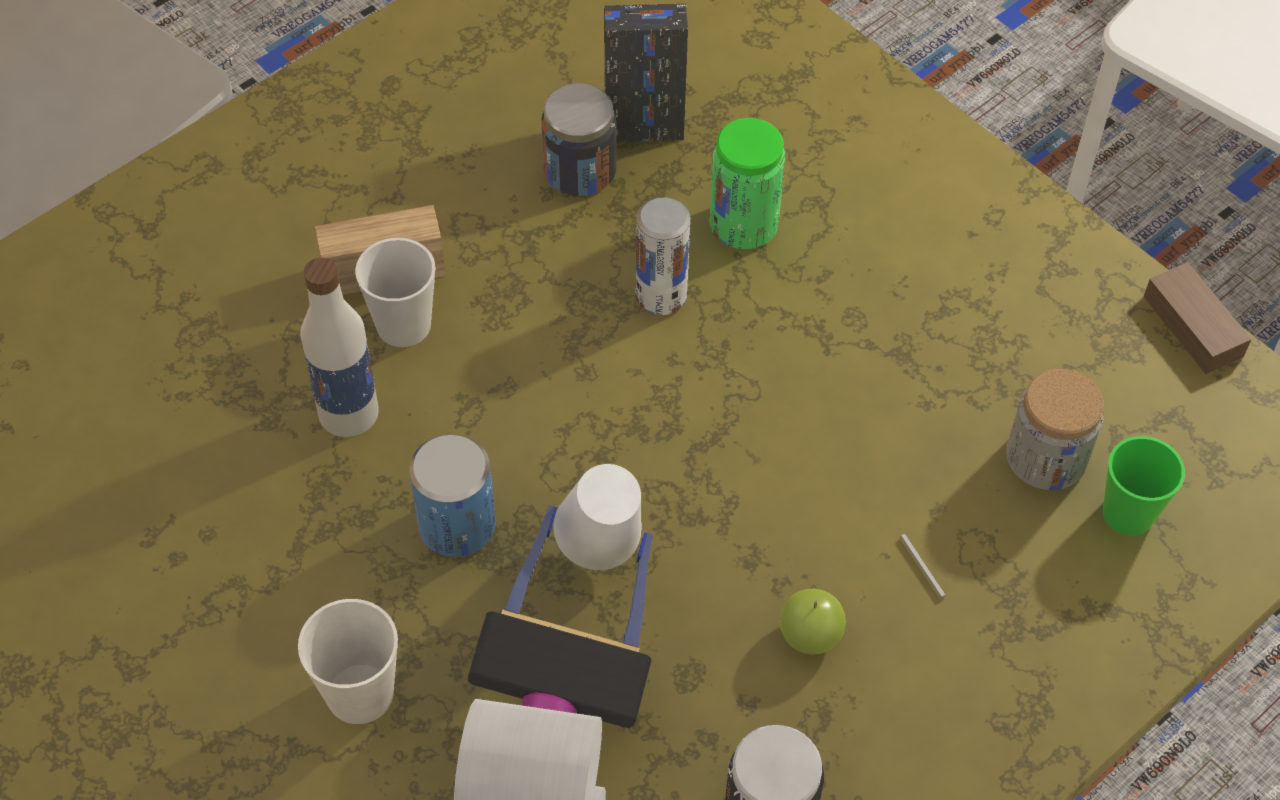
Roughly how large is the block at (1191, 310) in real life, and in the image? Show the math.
Real span ≈ 11.6 cm
Opposite edges: (1161, 273), (1232, 361)
Span in the image = √((1232 - 1161)² + (361 - 273)²) = 113 px
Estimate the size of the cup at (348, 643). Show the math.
Real span ≈ 11.2 cm
Opposite edges: (348, 599), (348, 722)
Span in the image = 722 - 599 = 123 px
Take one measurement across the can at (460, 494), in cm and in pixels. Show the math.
Real span ≈ 7.1 cm
Opposite edges: (414, 499), (492, 491)
Span in the image = √((492 - 414)² + (499 - 491)²) = 78 px
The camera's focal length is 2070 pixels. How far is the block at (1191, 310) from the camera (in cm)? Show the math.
Distance from the camera = focal length · real span / span in the image = 2070 · 11.6 / 113 = 212.5 cm
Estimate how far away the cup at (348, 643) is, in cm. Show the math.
Distance from the camera = focal length · real span / span in the image = 2070 · 11.2 / 123 = 188.5 cm
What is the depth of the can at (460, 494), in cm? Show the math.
Distance from the camera = focal length · real span / span in the image = 2070 · 7.1 / 78 = 188.4 cm
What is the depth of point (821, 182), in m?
2.227
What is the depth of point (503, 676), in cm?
180.4
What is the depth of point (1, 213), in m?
2.666
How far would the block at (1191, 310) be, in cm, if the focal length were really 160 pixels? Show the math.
Distance from the camera = focal length · real span / span in the image = 160 · 11.6 / 113 = 16.4 cm
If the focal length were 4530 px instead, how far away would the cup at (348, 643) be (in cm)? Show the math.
Distance from the camera = focal length · real span / span in the image = 4530 · 11.2 / 123 = 412.5 cm
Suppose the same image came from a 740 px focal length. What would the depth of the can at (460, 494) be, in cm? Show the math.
Distance from the camera = focal length · real span / span in the image = 740 · 7.1 / 78 = 67.4 cm
